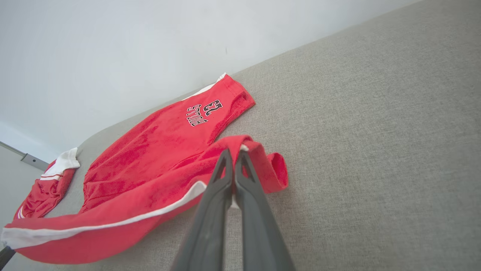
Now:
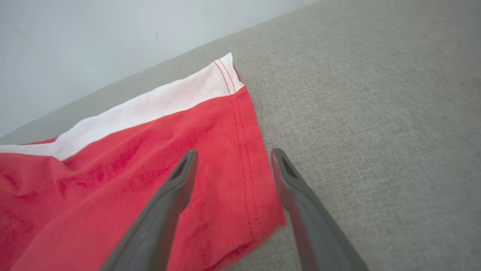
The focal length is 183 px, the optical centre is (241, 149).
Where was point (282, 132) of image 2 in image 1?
[357, 132]
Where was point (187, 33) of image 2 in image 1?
[254, 47]
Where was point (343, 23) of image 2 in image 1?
[411, 39]
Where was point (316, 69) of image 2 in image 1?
[386, 80]
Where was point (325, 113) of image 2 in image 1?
[396, 117]
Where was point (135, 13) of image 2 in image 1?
[213, 32]
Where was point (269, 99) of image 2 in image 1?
[343, 105]
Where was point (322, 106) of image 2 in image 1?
[393, 112]
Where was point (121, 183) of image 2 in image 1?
hidden
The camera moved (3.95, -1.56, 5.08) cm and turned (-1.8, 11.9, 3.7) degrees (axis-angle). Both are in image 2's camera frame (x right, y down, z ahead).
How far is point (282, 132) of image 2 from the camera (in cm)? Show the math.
Same point in image 1: (357, 132)
Lens distortion: small
Without the rotation = (357, 132) rotated by (1.8, -11.9, -3.7) degrees = (308, 123)
Shift in x = 308 − 282 = 26 px
Pixels from centre = 308 − 241 = 67 px
Depth = (focal length × move right − pixels from centre × move ahead) ÷ shift = (183 × 3.95 − 67 × 5.08) ÷ 26 = (722.85 − 340.36) ÷ 26 = 382.49 ÷ 26 = 14.7 cm
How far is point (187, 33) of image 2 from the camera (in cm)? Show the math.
Same point in image 1: (254, 47)
Lens distortion: small
Without the rotation = (254, 47) rotated by (1.8, -11.9, -3.7) degrees = (209, 39)
Shift in x = 209 − 187 = 22 px
Pixels from centre = 209 − 241 = -32 px
Depth = (focal length × move right − pixels from centre × move ahead) ÷ shift = (183 × 3.95 − (-32) × 5.08) ÷ 22 = (722.85 − (-162.56)) ÷ 22 = 885.41 ÷ 22 = 40.2 cm
